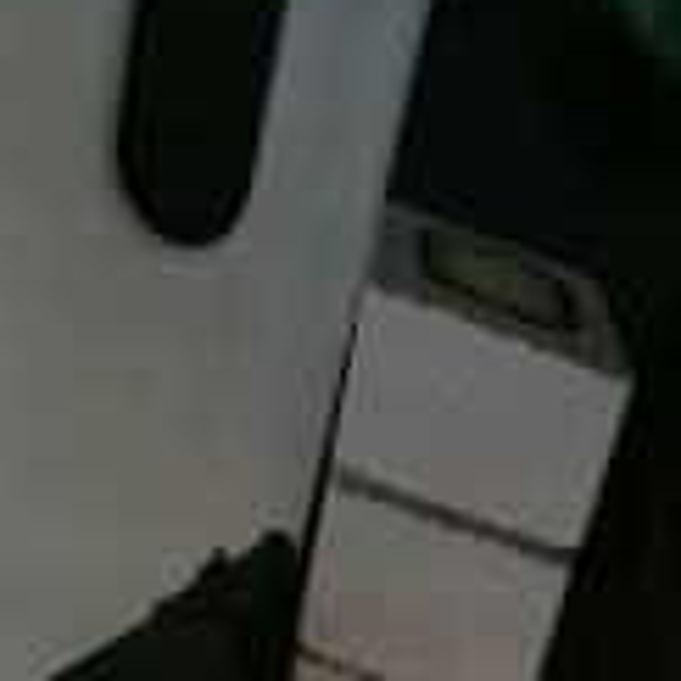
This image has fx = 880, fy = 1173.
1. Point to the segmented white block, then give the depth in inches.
(460,588), 4.4 in
